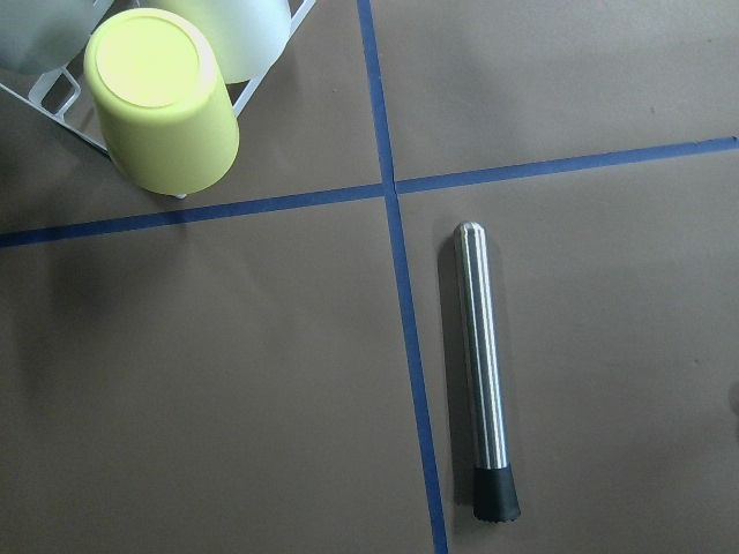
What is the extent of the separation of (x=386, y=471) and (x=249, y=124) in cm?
27.2

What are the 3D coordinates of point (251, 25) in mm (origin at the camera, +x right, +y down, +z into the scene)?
(-63, -135, 284)

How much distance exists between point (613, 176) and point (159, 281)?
343 mm

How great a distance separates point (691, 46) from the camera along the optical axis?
406mm

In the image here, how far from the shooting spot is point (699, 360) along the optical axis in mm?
395

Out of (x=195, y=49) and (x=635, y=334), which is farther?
(x=635, y=334)

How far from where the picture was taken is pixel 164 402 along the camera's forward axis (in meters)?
0.385

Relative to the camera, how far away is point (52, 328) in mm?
386

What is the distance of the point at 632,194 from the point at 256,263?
28.2cm

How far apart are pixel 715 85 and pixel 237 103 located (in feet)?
1.176

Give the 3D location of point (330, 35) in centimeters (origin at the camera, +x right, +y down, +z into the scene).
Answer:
(-2.9, -18.3, 40.0)

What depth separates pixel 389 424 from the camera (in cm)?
38.8

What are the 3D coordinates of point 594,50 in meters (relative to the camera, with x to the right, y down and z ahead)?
(0.169, -0.174, 0.404)

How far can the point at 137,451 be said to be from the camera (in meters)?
0.383

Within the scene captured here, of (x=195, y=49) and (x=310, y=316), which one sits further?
(x=310, y=316)

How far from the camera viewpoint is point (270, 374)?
388mm

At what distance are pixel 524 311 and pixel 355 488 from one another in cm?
17.8

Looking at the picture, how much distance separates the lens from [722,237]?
399 mm

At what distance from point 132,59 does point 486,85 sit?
25.7 centimetres

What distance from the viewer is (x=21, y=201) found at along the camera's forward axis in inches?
15.33
